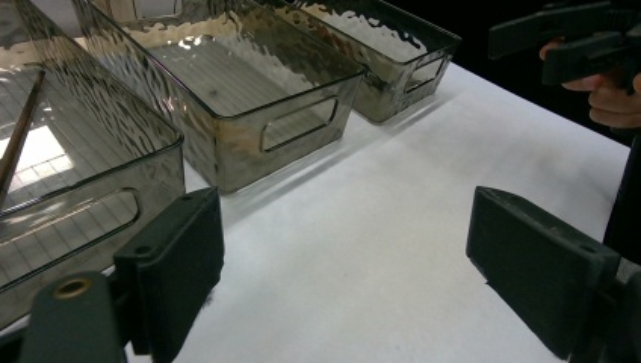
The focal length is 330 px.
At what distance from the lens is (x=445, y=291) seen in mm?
239

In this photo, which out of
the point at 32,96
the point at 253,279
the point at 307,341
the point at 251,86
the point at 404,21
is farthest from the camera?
the point at 404,21

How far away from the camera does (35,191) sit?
0.743ft

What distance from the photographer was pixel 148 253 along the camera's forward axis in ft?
0.20

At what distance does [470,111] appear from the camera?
0.44 meters

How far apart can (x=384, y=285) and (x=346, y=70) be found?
0.19 meters

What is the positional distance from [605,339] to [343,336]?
0.523 ft

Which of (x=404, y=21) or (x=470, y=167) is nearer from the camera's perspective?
(x=470, y=167)

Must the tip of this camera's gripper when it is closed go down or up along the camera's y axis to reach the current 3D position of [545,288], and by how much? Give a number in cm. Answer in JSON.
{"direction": "down", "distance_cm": 1.7}

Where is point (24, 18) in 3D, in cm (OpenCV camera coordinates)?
(-26.4, -14.6, 29.3)

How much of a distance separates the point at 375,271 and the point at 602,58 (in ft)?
0.67

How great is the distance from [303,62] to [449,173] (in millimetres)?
190

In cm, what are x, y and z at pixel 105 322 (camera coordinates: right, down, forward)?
(-3.2, 2.2, 4.9)

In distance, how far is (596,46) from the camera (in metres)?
0.20

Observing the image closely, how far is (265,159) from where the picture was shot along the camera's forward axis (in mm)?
262

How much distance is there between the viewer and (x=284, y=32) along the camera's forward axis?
1.118ft

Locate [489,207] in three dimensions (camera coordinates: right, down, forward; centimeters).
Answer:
(4.5, 0.7, 8.7)

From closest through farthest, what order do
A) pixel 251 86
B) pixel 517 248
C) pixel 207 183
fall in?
pixel 517 248
pixel 207 183
pixel 251 86

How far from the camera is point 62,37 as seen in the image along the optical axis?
0.24 meters

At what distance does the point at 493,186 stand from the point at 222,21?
0.37 meters

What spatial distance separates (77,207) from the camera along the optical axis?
0.16m

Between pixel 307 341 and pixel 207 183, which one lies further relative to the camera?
pixel 207 183

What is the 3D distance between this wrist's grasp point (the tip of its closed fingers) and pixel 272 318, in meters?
0.12

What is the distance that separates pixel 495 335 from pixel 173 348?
228 millimetres

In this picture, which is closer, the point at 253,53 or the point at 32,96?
the point at 32,96

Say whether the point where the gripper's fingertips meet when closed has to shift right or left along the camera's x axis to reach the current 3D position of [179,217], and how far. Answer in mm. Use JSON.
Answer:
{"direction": "left", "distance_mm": 43}

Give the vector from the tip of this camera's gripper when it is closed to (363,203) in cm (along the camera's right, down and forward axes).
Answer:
(2.8, 1.3, 17.1)
